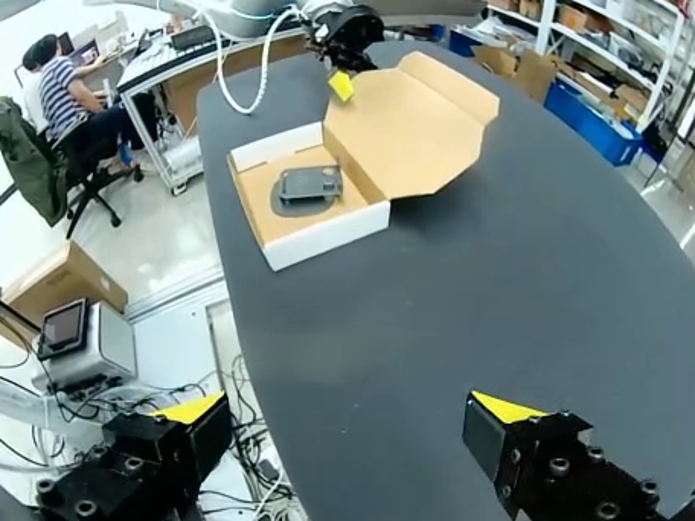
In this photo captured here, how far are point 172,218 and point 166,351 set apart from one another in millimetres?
764

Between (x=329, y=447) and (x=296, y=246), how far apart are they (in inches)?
7.80

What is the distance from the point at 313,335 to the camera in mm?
296

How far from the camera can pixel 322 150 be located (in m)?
0.463

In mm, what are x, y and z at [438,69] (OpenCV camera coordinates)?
(122, -265, 372)

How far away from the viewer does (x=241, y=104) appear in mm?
589

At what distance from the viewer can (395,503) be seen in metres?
0.204

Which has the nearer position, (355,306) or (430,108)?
(355,306)

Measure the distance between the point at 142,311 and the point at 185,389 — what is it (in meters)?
0.451

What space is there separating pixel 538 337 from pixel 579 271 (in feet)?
0.396

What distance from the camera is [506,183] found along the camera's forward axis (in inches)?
16.15

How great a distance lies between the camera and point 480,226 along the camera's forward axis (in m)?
0.365

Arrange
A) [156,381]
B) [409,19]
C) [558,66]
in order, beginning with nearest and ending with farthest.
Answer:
[156,381] < [409,19] < [558,66]

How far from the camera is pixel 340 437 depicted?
241 millimetres

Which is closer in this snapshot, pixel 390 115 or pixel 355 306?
pixel 355 306

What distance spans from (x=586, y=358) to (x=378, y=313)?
0.233 meters

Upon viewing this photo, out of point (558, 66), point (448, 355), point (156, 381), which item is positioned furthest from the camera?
point (558, 66)

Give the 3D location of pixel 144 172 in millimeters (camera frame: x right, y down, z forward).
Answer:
(-1311, -596, 1730)

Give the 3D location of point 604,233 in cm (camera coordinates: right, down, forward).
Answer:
(37.0, -4.8, 35.5)

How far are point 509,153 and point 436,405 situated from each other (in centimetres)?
40.9

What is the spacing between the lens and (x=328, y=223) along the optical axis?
328 mm

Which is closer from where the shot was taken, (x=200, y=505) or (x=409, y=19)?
(x=200, y=505)

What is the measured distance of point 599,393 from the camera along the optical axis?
9.27 inches
